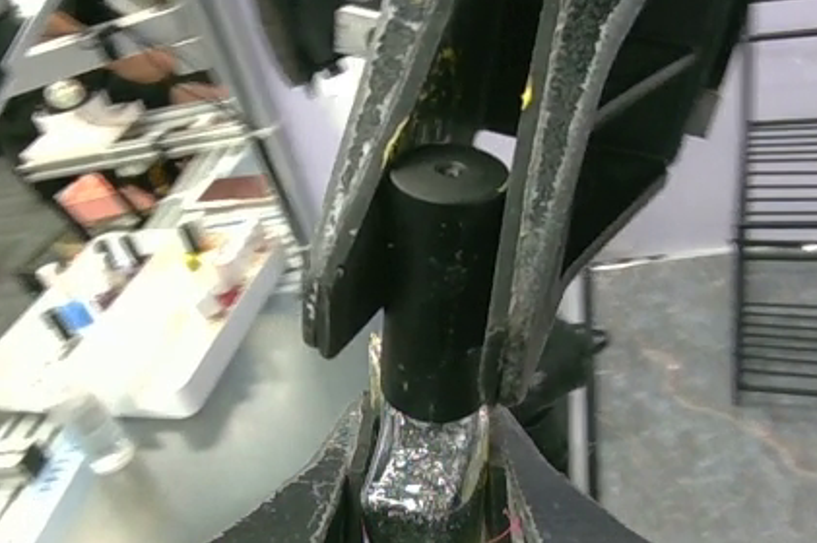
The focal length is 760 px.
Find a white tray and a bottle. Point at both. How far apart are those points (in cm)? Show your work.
White tray: at (150, 357), depth ≈ 75.0 cm
Bottle: at (90, 429), depth ≈ 66.0 cm
Gap in the image plane ≈ 6.1 cm
Depth gap = 75.0 - 66.0 = 9.0 cm
Distance = sqrt(gap in the image plane^2 + depth gap^2) = sqrt(6.1^2 + 9.0^2) = 10.9 cm
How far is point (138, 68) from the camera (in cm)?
124.8
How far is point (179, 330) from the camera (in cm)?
77.2
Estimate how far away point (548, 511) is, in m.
0.091
